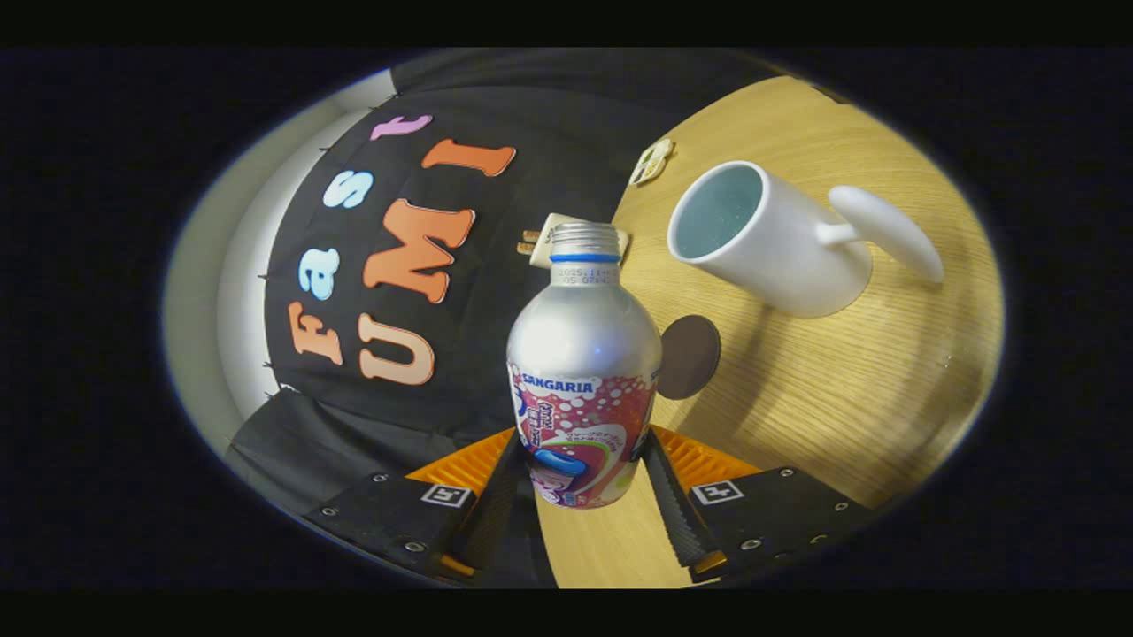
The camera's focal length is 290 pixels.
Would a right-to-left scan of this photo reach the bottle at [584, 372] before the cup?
No

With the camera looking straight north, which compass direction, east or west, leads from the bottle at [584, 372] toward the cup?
East

